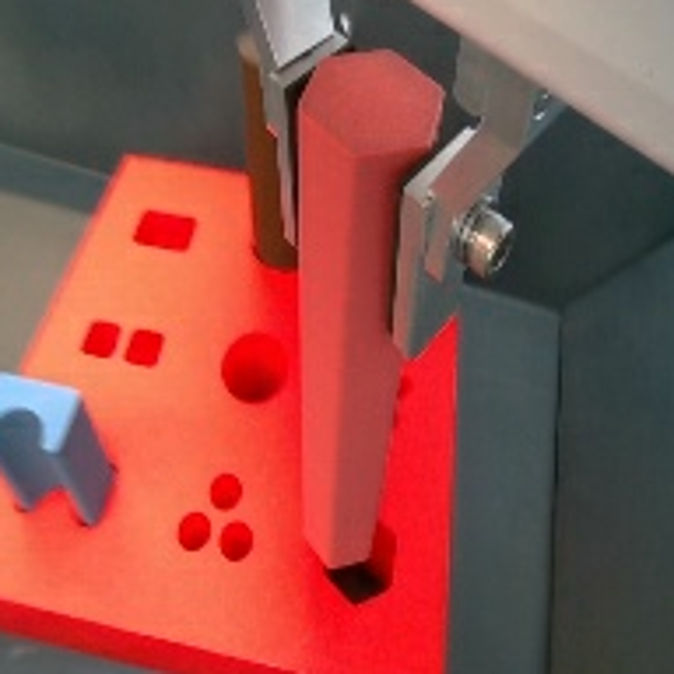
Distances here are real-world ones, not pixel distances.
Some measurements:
The Euclidean distance from point <36, 454> to point <152, 180> measures 173 millimeters.
Point <152, 180> has a depth from the camera of 368 millimeters.
Relative to the camera, point <665, 514> sits at a depth of 264 millimeters.
The distance from the camera to point <71, 29> comes out to 399 millimeters.
When point <626, 580> and point <166, 86> are compared by distance to the camera, the closer is point <626, 580>.
The image puts point <36, 26> at a depth of 405 millimeters.
Point <36, 454> appears at a camera distance of 242 millimeters.
